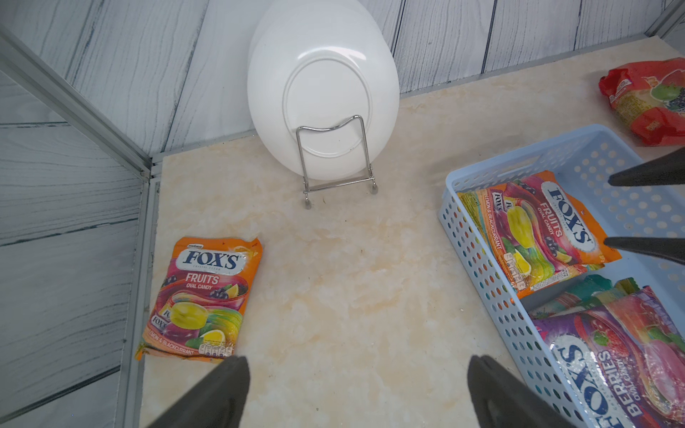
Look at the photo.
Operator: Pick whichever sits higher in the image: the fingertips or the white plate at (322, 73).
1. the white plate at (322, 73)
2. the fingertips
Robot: 1.
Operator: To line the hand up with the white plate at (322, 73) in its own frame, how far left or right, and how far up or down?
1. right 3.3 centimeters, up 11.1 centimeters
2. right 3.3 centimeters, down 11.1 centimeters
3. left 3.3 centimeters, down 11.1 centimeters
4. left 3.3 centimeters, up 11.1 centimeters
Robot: 4.
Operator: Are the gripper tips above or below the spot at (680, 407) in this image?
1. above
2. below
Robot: 1.
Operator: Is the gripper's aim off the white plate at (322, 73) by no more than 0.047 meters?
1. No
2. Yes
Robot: 1.
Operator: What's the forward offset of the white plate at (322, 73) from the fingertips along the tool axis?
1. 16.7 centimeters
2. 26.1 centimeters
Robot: 2.
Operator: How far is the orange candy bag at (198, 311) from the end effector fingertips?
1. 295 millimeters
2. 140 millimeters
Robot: 1.
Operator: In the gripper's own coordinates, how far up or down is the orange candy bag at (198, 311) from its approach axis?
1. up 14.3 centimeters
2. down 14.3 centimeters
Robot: 2.
